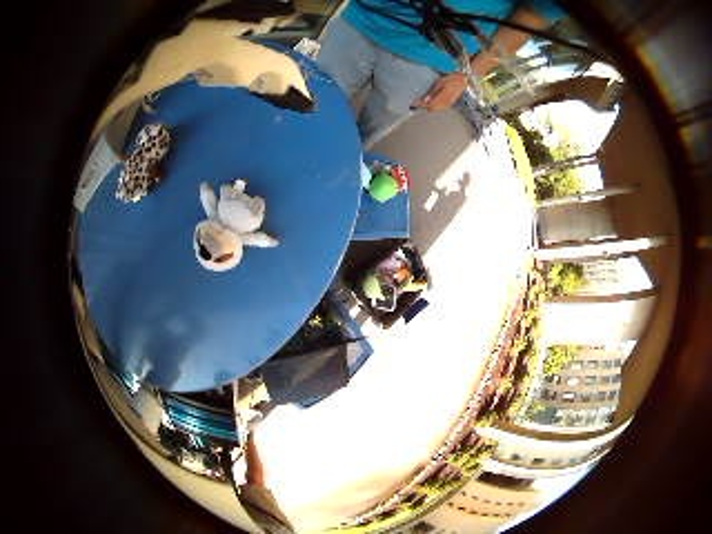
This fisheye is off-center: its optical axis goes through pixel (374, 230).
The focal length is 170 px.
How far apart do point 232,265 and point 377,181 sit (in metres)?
0.648

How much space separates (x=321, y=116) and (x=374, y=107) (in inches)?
8.81

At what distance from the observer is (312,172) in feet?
1.126

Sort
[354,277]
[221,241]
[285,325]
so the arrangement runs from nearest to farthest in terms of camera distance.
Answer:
[221,241], [285,325], [354,277]

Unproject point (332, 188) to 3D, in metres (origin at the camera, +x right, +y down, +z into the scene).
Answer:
(-0.090, -0.138, 0.370)

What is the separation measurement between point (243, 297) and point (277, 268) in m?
0.085

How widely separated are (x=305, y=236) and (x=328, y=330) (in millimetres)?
521

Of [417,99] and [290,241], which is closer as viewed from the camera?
[290,241]

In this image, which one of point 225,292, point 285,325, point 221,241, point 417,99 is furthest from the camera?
point 417,99

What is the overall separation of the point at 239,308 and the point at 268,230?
0.158 m

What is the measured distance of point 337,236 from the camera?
37.1 cm

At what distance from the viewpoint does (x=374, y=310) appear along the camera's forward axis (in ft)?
3.345

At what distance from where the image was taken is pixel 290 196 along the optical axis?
31.5 cm

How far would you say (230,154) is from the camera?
241mm

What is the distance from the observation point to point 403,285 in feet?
3.647

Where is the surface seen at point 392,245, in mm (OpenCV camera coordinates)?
(148, -9, 1150)

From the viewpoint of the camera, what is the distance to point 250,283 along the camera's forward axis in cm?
26.5

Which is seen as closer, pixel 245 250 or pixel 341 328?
pixel 245 250

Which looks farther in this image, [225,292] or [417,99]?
[417,99]

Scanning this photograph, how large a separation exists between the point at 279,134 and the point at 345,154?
17.0 centimetres

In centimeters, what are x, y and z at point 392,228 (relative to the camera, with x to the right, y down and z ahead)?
(11.2, -9.9, 86.2)

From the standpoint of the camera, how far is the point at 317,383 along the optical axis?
537 mm

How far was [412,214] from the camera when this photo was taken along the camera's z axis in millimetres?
1694
